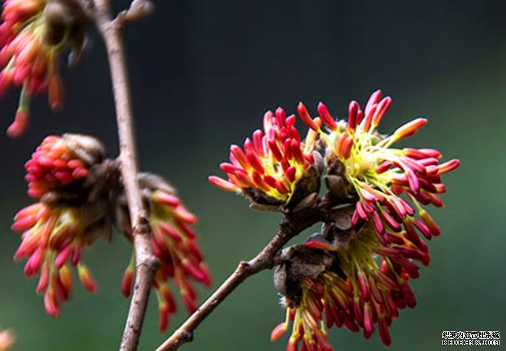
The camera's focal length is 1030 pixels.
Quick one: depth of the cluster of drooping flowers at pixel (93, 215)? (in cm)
11.4cm
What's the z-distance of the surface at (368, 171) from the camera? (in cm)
10.5cm
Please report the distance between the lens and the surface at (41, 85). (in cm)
11.9cm
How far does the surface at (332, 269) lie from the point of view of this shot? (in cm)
10.5cm
